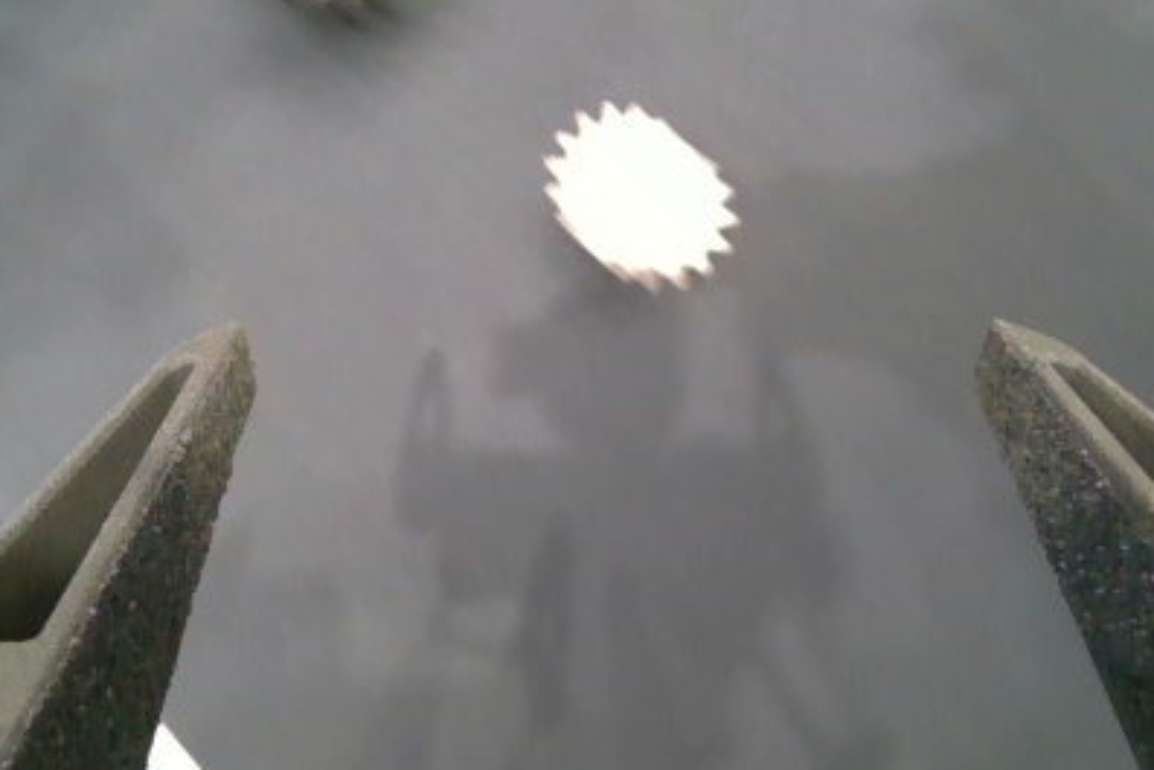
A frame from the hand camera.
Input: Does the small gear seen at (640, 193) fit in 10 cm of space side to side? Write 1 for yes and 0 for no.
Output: 1
